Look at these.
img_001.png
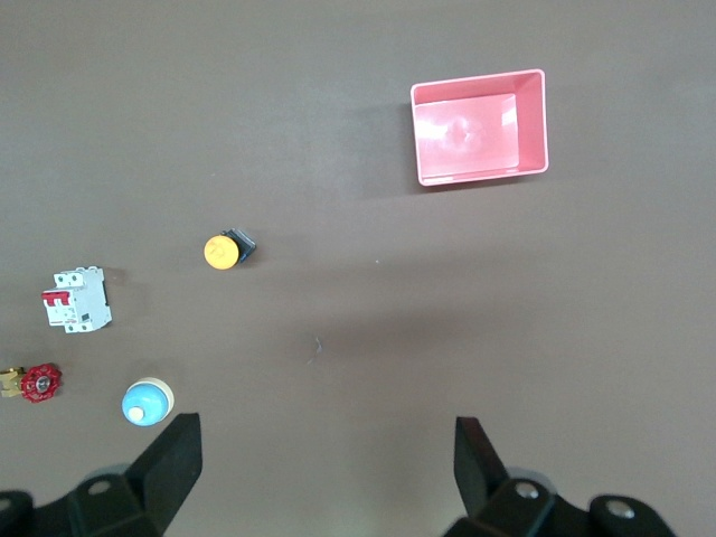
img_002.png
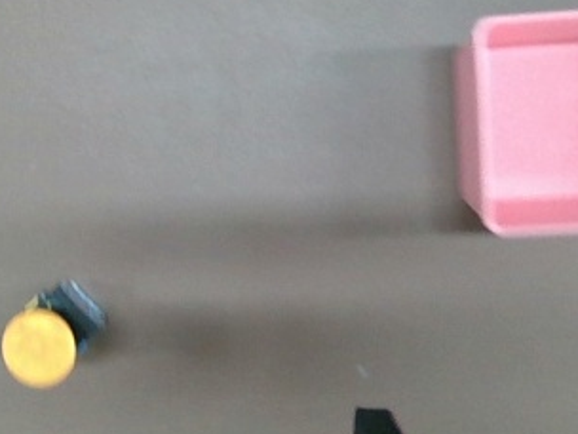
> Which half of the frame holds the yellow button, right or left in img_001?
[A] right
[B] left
[B]
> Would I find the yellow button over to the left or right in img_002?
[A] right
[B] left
[B]
